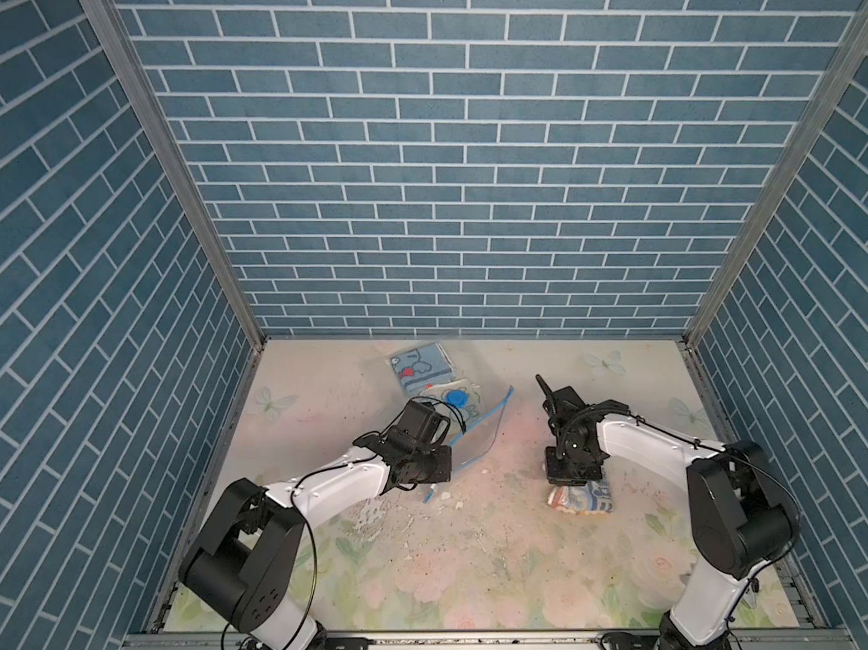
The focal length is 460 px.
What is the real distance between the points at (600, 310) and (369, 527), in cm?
78.8
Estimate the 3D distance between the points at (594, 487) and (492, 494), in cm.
20.7
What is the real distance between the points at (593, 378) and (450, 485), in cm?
47.0
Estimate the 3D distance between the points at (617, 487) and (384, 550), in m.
0.488
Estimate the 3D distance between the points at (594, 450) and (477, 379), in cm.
49.3
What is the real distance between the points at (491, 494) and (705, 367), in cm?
71.9
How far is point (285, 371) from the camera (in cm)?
116.0
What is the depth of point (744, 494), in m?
0.557
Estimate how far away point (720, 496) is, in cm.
49.3
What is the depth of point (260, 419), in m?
1.080
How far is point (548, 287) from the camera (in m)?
1.144
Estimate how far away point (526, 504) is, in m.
0.937
